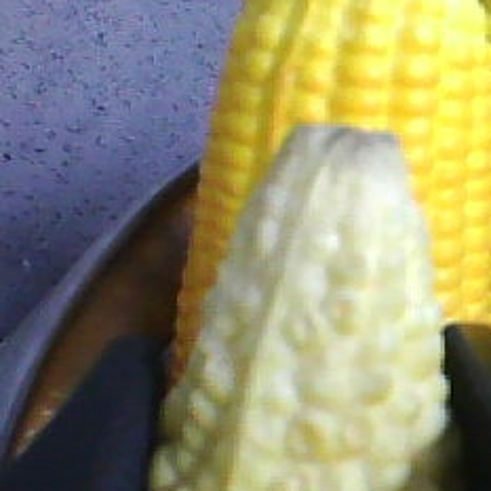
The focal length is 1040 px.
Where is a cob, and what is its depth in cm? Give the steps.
Position in the image: (359, 26)
Edge pixels: (226, 55), (489, 67)
Apparent size = √((489 - 226)² + (67 - 55)²) = 263 px
True size ≈ 3.7 cm
Distance = focal length × true size / apparent size = 1040 × 3.7 / 263 = 14.6 cm
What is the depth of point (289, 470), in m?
0.09
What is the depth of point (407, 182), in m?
0.10
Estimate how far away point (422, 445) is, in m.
0.10
